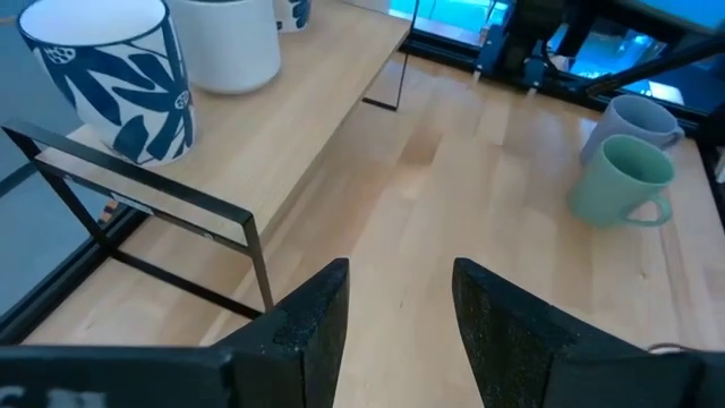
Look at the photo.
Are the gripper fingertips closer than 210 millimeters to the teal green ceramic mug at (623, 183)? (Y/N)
N.
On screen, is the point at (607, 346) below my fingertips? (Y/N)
Y.
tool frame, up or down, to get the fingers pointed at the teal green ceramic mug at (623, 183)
Down.
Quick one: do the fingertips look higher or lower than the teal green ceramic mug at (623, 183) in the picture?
Lower.
